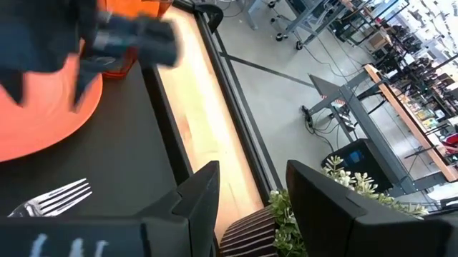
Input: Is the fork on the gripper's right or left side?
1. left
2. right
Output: 1. left
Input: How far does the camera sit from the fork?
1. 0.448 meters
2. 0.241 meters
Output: 2. 0.241 meters
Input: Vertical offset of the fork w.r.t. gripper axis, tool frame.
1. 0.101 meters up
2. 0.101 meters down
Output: 2. 0.101 meters down
